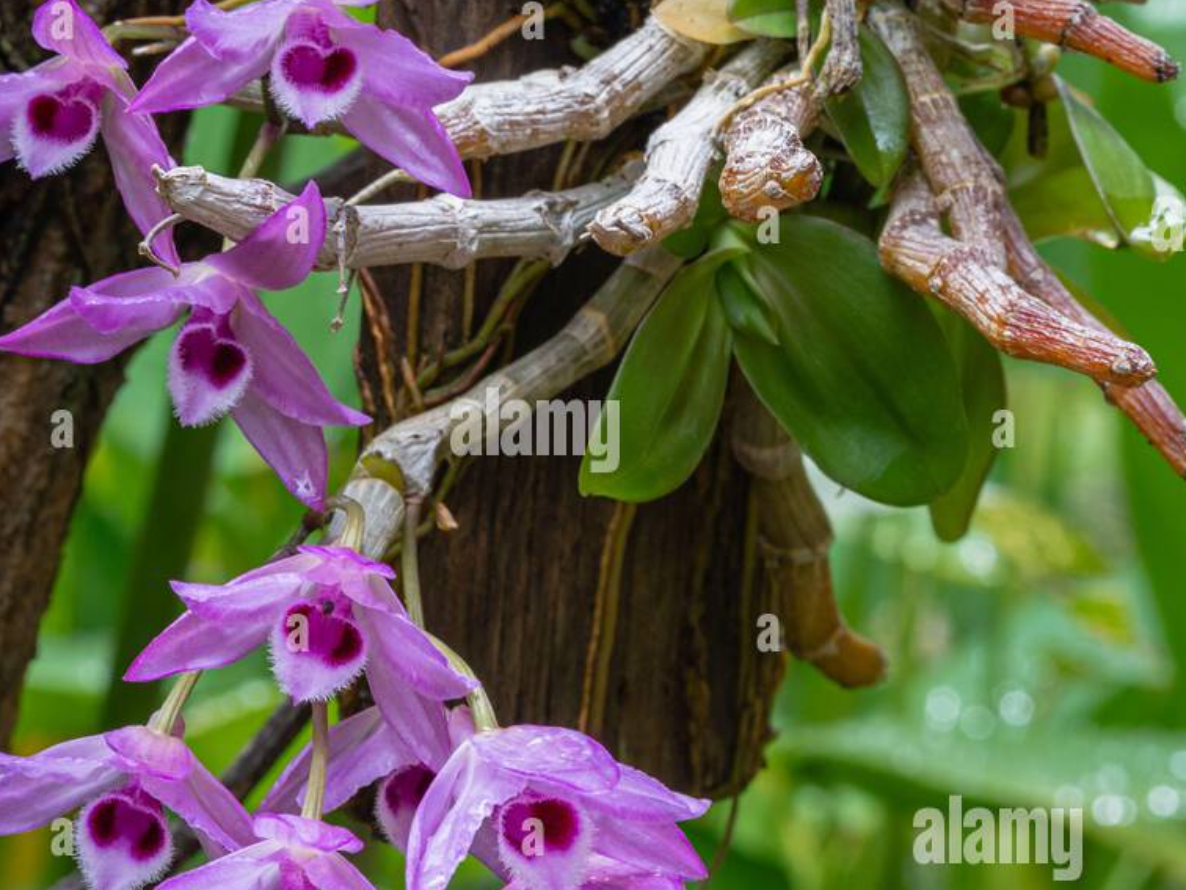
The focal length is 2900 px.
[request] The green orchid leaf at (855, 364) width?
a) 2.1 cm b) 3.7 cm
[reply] b) 3.7 cm
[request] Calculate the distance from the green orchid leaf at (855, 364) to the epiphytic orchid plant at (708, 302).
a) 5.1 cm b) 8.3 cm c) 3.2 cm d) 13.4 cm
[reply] c) 3.2 cm
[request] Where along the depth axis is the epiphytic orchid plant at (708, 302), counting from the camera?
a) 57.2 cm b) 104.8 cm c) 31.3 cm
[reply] a) 57.2 cm
